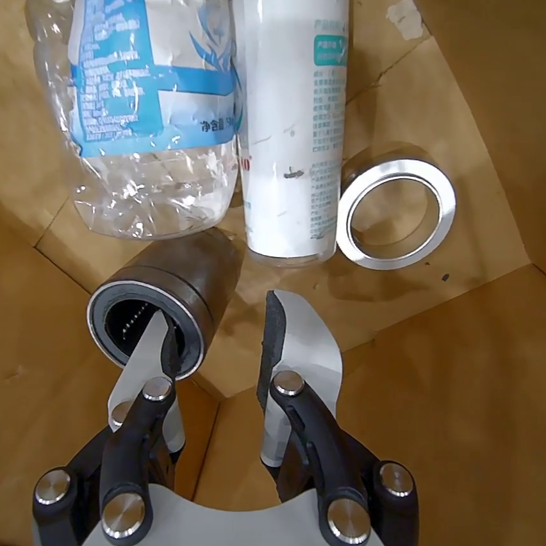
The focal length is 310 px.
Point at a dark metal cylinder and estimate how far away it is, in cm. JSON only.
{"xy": [188, 275], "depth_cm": 12.7}
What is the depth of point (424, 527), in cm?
10.3
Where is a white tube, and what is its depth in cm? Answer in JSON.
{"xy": [293, 125], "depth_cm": 9.9}
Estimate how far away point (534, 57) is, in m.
0.06
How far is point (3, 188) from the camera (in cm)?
17.4
